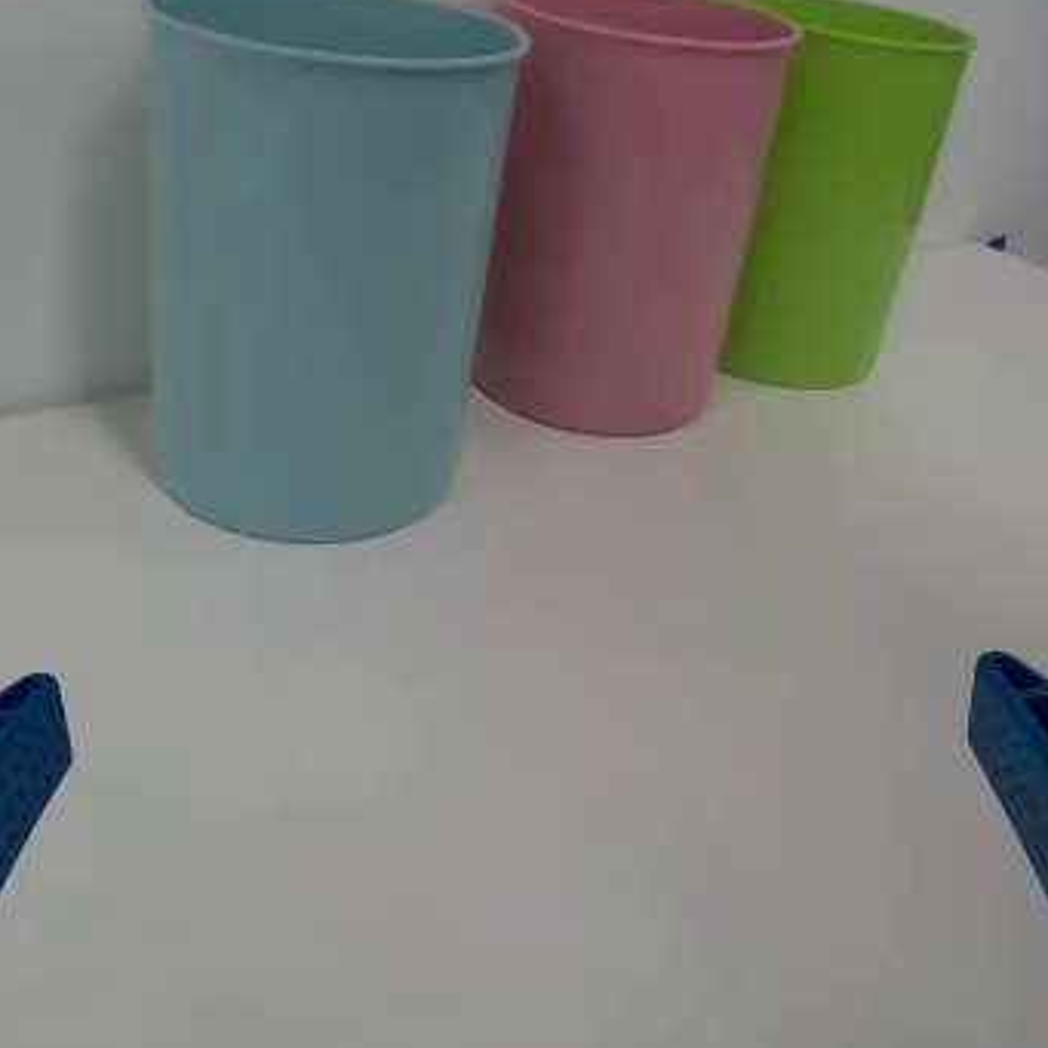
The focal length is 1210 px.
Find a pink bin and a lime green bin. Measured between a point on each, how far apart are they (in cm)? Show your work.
Pink bin: at (622, 204), depth ≈ 61.6 cm
Lime green bin: at (840, 185), depth ≈ 70.3 cm
Offset in the image plane ≈ 13.5 cm
Depth offset = 70.3 - 61.6 = 8.7 cm
Distance = √(offset in the image plane² + depth offset²) = √(13.5² + 8.7²) = 16.1 cm
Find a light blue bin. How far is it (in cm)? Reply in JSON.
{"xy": [321, 256], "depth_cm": 48.5}
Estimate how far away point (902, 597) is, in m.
0.572
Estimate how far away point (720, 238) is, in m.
0.644
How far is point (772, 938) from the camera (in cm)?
38.7
